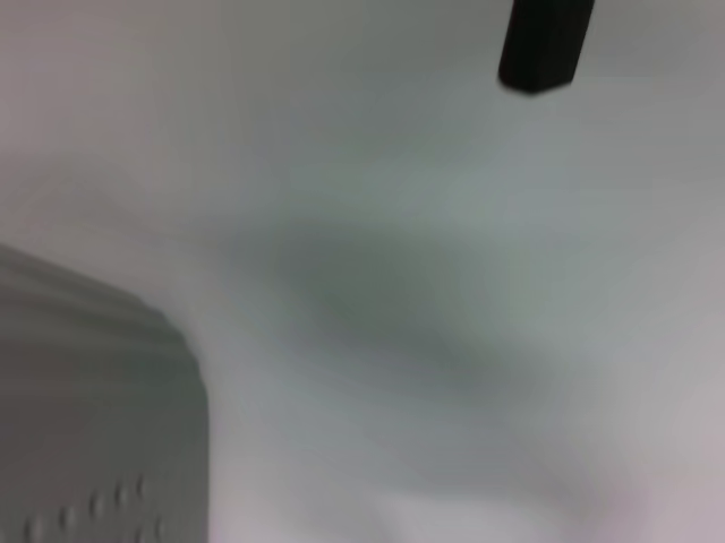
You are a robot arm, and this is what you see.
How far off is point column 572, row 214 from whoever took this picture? roughly 20.0 cm
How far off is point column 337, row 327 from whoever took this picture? roughly 20.3 cm
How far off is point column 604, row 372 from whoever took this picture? roughly 19.4 cm
